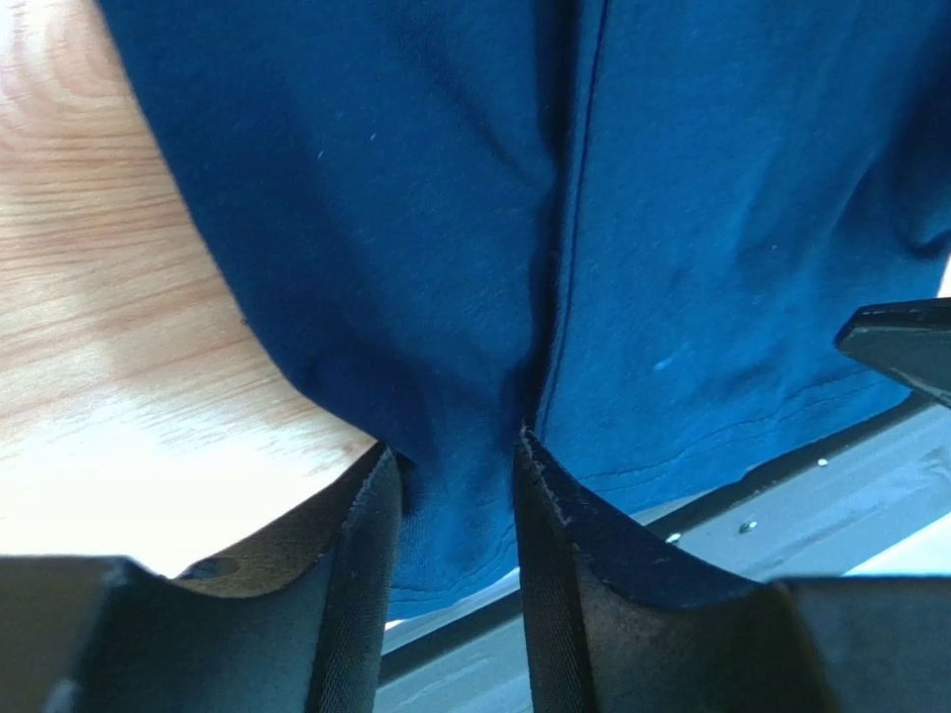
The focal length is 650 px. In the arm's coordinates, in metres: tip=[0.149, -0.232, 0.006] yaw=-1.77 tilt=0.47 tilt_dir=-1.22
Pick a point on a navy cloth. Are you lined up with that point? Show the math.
Navy cloth: pixel (560, 209)
Spot straight below the gripper: (449, 438)
Gap right in the picture ≈ 0.024 m
Gap up in the picture ≈ 0.053 m
Picture right, in the arm's axes = (cos(yaw), sin(yaw)) = (cos(-1.77), sin(-1.77)) = (-0.198, -0.980)
Picture up, in the arm's axes = (-sin(yaw), cos(yaw)) = (0.980, -0.198)
Move = gap right * picture right + gap up * picture up = 0.024 * (-0.198, -0.980) + 0.053 * (0.980, -0.198) = (0.047, -0.034) m
Goal = tip + move = (0.149, -0.232) + (0.047, -0.034) = (0.196, -0.266) m
Length of the move = sqrt(0.047^2 + (-0.034)^2) = 0.058 m
Lined up (within 0.02 m)? 0.058 >= 0.02, so no
